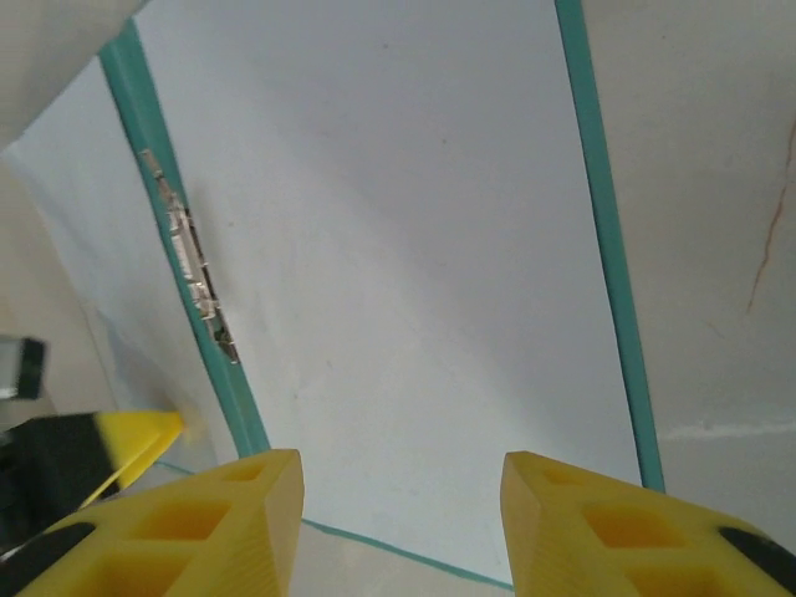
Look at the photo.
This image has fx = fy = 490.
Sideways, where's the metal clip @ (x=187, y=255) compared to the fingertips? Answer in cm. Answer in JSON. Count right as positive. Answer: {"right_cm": -11.8}
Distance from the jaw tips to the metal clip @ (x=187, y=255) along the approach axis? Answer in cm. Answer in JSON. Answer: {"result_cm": 18.1}
